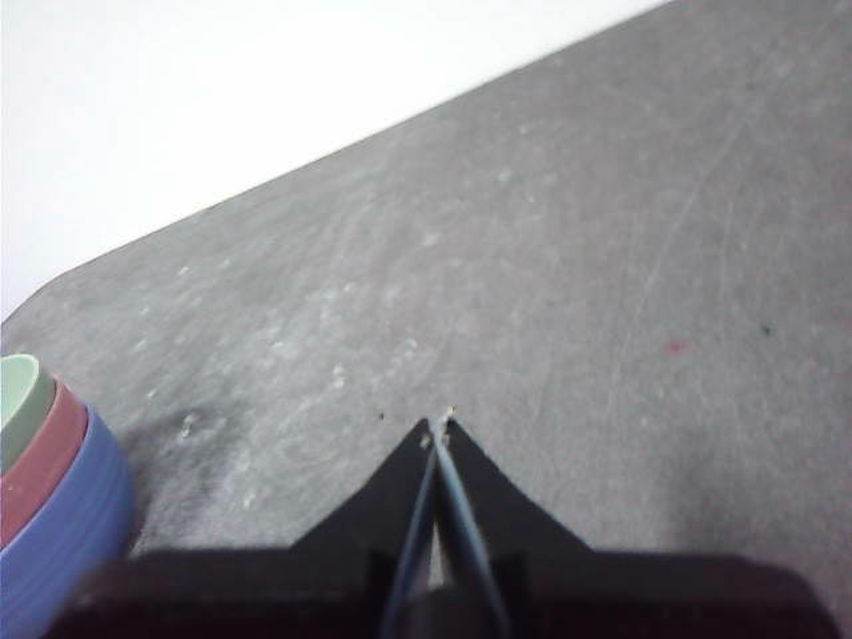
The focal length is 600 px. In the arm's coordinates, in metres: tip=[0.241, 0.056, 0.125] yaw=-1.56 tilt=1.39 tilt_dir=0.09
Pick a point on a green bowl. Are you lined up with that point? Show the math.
Green bowl: pixel (28, 385)
Where the gripper would land if it went straight down: below the image
Offset right in the image ≈ -0.223 m
Offset up in the image ≈ 0.134 m
Image right, in the arm's axes = (cos(yaw), sin(yaw)) = (cos(-1.56), sin(-1.56)) = (0.011, -1.000)
Image up, in the arm's axes = (-sin(yaw), cos(yaw)) = (1.000, 0.011)
Move = offset right × image right + offset up × image up = -0.223 × (0.011, -1.000) + 0.134 × (1.000, 0.011) = (0.132, 0.224) m
New position = tip + move = (0.241, 0.056) + (0.132, 0.224) = (0.373, 0.280) m
Distance to move = √(0.132² + 0.224²) = 0.260 m
Lined up (within 0.02 m)? 0.260 ≥ 0.02, so no
